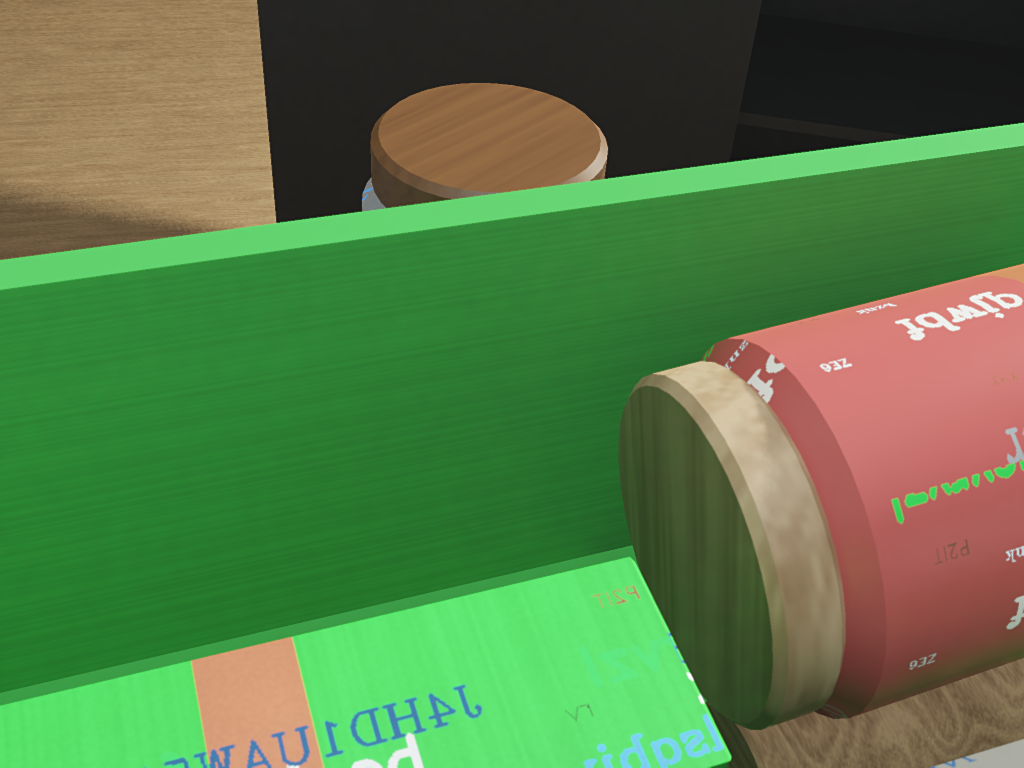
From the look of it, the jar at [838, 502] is 20.9 cm from the camera.
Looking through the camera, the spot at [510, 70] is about 101.4 cm away.
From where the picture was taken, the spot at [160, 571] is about 27.7 cm away.
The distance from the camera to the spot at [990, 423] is 21.5 cm.
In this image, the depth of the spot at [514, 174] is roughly 28.1 cm.
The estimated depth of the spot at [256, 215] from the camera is 207.1 cm.
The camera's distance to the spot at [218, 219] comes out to 205.4 cm.
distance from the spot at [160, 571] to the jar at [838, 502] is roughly 15.9 cm
